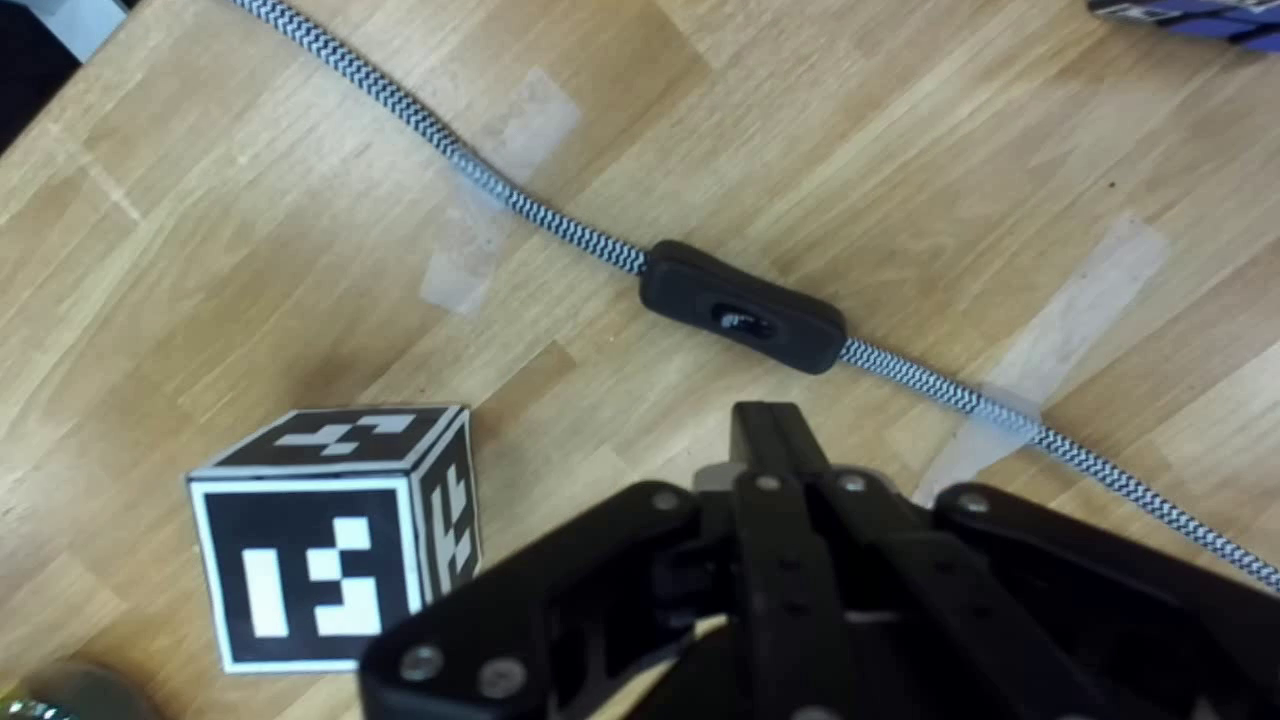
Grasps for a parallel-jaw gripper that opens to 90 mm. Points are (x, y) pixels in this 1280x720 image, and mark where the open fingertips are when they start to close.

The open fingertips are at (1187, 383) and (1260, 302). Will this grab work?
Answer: No

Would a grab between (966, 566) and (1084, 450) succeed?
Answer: No

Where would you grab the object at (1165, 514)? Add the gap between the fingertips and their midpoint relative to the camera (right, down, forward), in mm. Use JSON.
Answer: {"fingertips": [[1123, 541], [1186, 466]], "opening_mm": 29, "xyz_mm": [154, 42, 220]}

